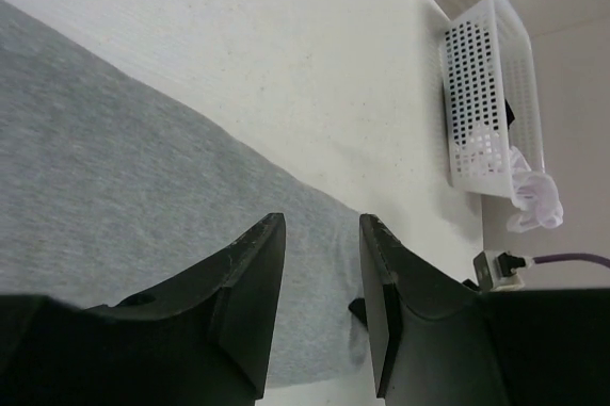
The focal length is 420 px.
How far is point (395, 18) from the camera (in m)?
0.584
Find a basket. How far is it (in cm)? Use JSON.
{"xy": [486, 59], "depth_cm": 62.3}
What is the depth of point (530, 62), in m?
0.811
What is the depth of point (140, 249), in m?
0.258
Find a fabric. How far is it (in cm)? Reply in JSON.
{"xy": [124, 188], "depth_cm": 25.4}
